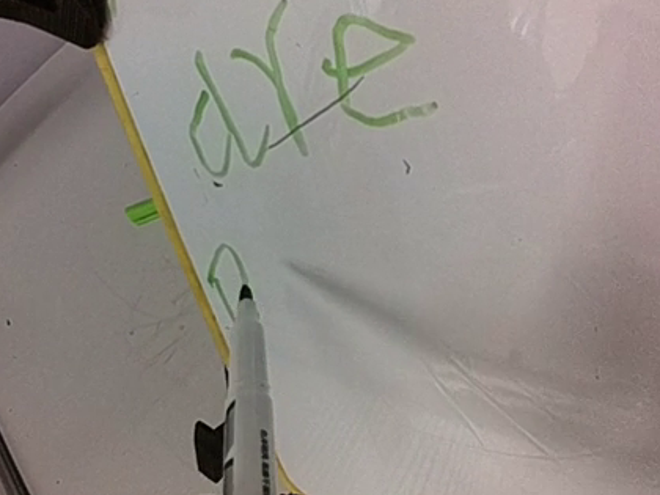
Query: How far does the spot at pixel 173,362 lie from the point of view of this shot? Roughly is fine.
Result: 0.30 m
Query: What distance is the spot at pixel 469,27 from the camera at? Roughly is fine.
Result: 0.09 m
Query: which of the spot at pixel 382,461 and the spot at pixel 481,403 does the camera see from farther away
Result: the spot at pixel 382,461
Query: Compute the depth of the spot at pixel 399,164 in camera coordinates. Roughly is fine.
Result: 0.11 m
